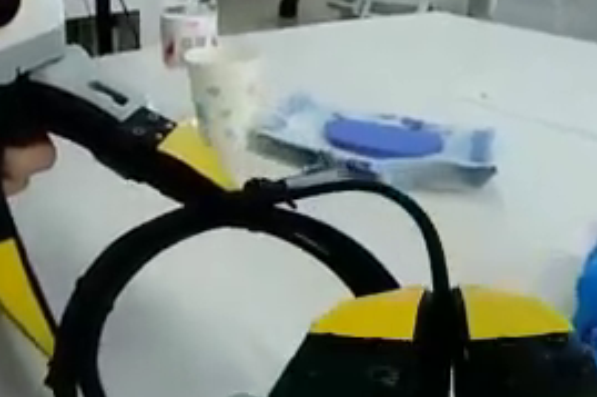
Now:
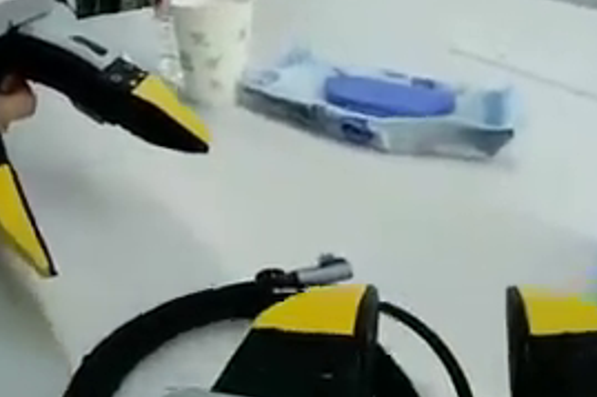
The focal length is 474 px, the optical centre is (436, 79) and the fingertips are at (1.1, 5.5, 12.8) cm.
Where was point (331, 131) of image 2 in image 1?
[336, 173]
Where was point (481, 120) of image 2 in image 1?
[468, 158]
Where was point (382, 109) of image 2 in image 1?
[380, 151]
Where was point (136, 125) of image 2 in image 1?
[163, 182]
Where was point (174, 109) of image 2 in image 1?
[204, 166]
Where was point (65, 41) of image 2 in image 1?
[82, 88]
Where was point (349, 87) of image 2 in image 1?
[347, 130]
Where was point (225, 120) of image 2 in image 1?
[238, 165]
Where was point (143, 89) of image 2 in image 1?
[170, 144]
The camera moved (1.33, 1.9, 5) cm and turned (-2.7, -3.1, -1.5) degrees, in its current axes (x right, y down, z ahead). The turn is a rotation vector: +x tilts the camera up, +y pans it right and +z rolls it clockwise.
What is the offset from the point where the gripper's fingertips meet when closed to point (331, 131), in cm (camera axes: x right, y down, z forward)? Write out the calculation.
Match in image 1: (336, 173)
Lens distortion: small
With the camera's turn undone = (336, 173) rotated by (2.7, 3.1, 1.5) degrees = (361, 147)
Shift in x = 361 - 331 = 30 px
Pixels from centre = 361 - 436 = -75 px
Depth = (focal length * move right - pixels from centre * move ahead) / shift = (474 * 1.33 - (-75) * 5) / 30 = (630.42 - (-375)) / 30 = 1005.42 / 30 = 33.5 cm
Right of the camera = (x - centre x) * depth / focal length = (331 - 436) * 33.5 / 474 = -7.4 cm
Down from the camera = (y - centre y) * depth / focal length = (131 - 79) * 33.5 / 474 = 3.7 cm
Offset = (right, down, depth) - fingertips = (-7.4, 3.7, 33.5) - (1.1, 5.5, 12.8) = (-8.5, -1.8, 20.7) cm
Would closing now pinch that exact spot? no
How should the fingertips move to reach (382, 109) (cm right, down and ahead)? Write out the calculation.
Match in image 1: (380, 151)
Lens distortion: small
With the camera's turn undone = (380, 151) rotated by (2.7, 3.1, 1.5) degrees = (405, 127)
Shift in x = 405 - 382 = 23 px
Pixels from centre = 405 - 436 = -31 px
Depth = (focal length * move right - pixels from centre * move ahead) / shift = (474 * 1.33 - (-31) * 5) / 23 = (630.42 - (-155)) / 23 = 785.42 / 23 = 34.1 cm
Right of the camera = (x - centre x) * depth / focal length = (382 - 436) * 34.1 / 474 = -3.9 cm
Down from the camera = (y - centre y) * depth / focal length = (109 - 79) * 34.1 / 474 = 2.2 cm
Offset = (right, down, depth) - fingertips = (-3.9, 2.2, 34.1) - (1.1, 5.5, 12.8) = (-5.0, -3.3, 21.3) cm
Would closing now pinch that exact spot? no
